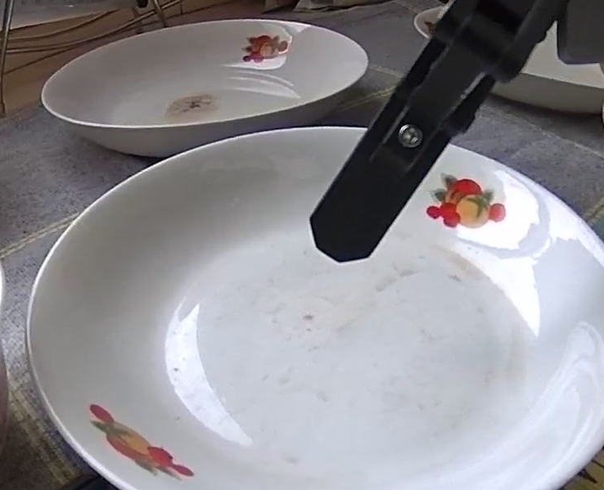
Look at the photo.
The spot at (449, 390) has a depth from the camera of seventeen centimetres.
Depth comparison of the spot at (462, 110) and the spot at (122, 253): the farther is the spot at (122, 253).
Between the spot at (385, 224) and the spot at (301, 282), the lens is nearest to the spot at (385, 224).
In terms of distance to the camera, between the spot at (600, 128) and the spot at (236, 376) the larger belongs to the spot at (600, 128).
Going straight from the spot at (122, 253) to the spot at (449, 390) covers twelve centimetres.
